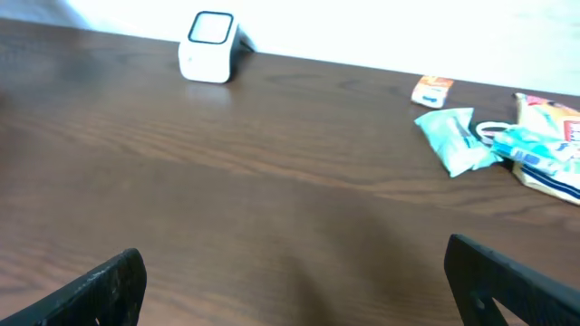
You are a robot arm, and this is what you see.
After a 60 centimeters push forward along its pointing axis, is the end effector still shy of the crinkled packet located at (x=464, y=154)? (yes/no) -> No
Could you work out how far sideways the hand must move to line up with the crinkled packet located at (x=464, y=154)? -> Right 23 centimeters
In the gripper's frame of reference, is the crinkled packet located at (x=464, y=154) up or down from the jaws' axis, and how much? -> Down 8 centimeters
